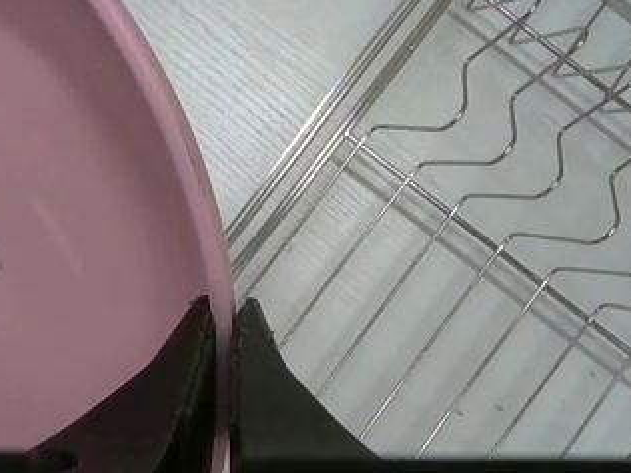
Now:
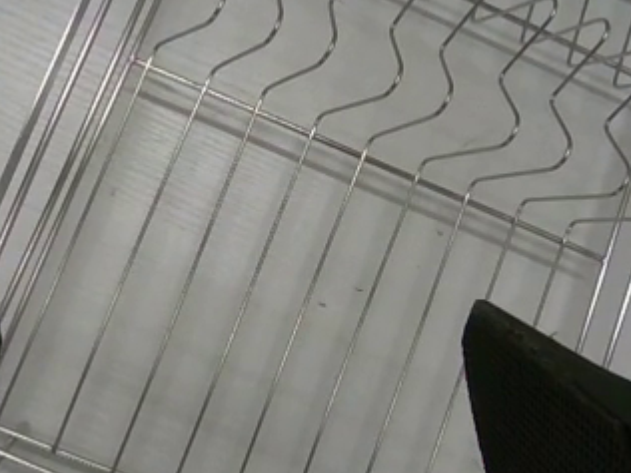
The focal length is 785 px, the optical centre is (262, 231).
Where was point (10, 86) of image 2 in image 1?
[226, 127]
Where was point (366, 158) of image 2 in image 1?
[545, 287]
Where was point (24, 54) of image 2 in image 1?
[247, 100]
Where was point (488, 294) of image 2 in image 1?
out of view
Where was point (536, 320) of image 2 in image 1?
out of view
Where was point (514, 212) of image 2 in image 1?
out of view
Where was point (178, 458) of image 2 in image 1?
out of view
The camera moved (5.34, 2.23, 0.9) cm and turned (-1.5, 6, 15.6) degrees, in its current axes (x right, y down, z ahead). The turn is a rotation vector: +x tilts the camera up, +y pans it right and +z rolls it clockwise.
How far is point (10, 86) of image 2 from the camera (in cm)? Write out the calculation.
Same point in image 1: (226, 127)
Lens distortion: small
Without the rotation = (226, 127) rotated by (1.5, -6, -15.6) degrees = (114, 130)
Parallax in x = 114 - 10 = 104 px
Pixels from centre = 114 - 262 = -148 px
Depth = (focal length * move right - pixels from centre * move ahead) / parallax = (785 * 5.34 - (-148) * 0.9) / 104 = (4191.9 - (-133.2)) / 104 = 4325.1 / 104 = 41.6 cm
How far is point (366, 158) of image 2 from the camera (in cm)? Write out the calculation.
Same point in image 1: (545, 287)
Lens distortion: small
Without the rotation = (545, 287) rotated by (1.5, -6, -15.6) degrees = (458, 200)
Parallax in x = 458 - 366 = 92 px
Pixels from centre = 458 - 262 = 196 px
Depth = (focal length * move right - pixels from centre * move ahead) / parallax = (785 * 5.34 - 196 * 0.9) / 92 = (4191.9 - 176.4) / 92 = 4015.5 / 92 = 43.6 cm
